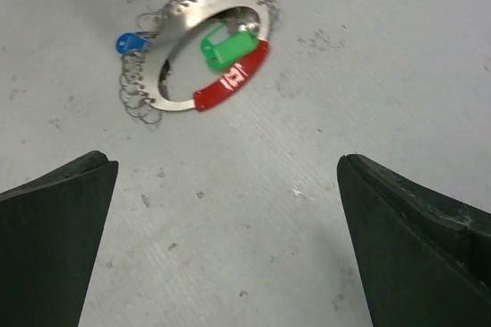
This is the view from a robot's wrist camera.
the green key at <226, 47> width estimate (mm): 42
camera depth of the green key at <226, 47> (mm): 329
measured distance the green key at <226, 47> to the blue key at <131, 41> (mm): 94
